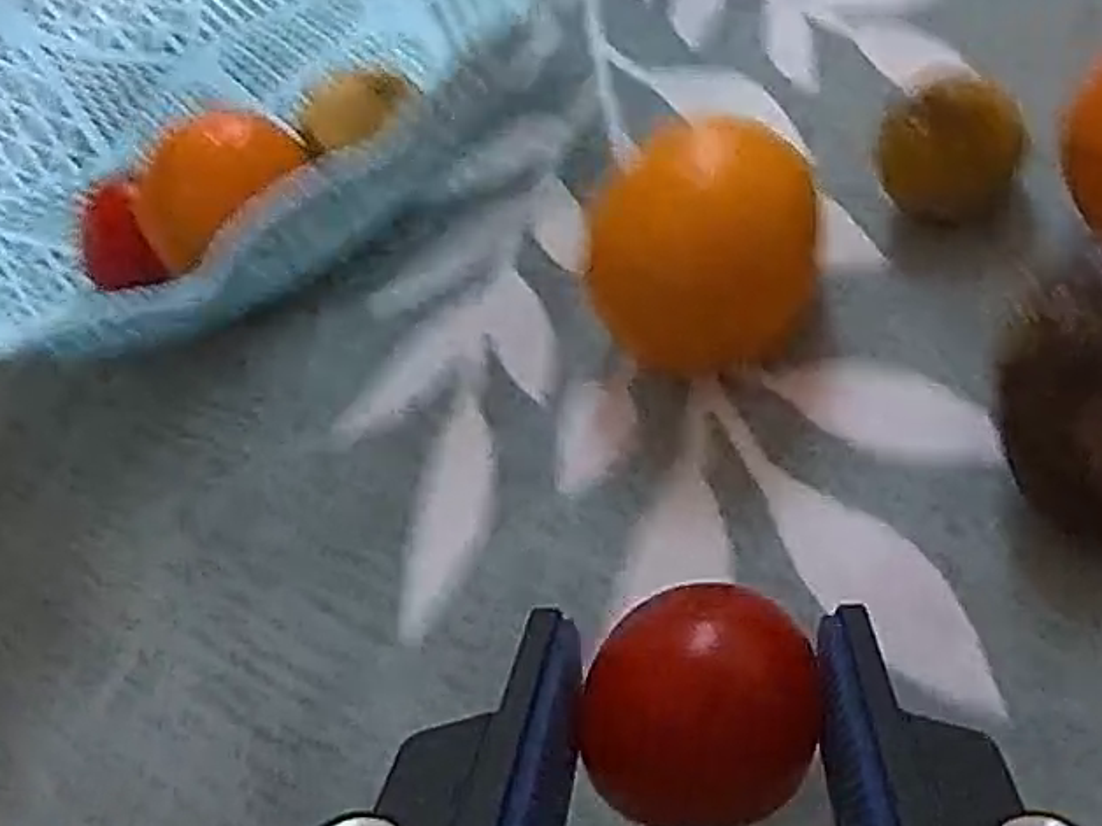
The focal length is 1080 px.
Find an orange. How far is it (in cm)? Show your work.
Position in the image: (702, 263)
Opposite edges: (701, 120), (701, 374)
Size in pixels = 374 − 120 = 254 px
Real size ≈ 4.1 cm
Depth = focal length × real size / size in pixels = 1080 × 4.1 / 254 = 17.4 cm
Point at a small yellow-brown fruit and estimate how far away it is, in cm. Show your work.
Position in the image: (955, 137)
Opposite edges: (876, 149), (1027, 149)
Size in pixels = 1027 − 876 = 151 px
Real size ≈ 2.7 cm
Depth = focal length × real size / size in pixels = 1080 × 2.7 / 151 = 19.3 cm
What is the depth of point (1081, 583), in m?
0.14
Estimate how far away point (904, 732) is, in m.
0.10
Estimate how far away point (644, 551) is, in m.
0.17
